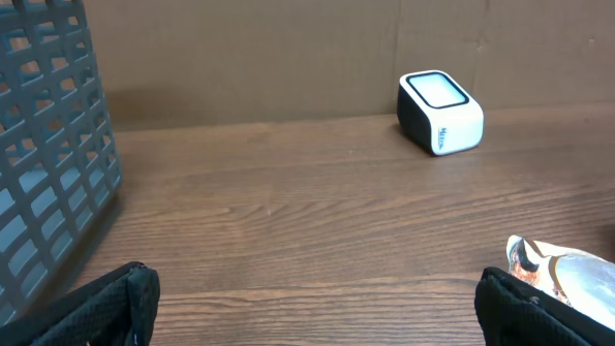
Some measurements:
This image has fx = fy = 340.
Question: Is the basket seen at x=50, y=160 within a radius of 350 mm around the gripper fingertips? Reply YES or NO.
Answer: YES

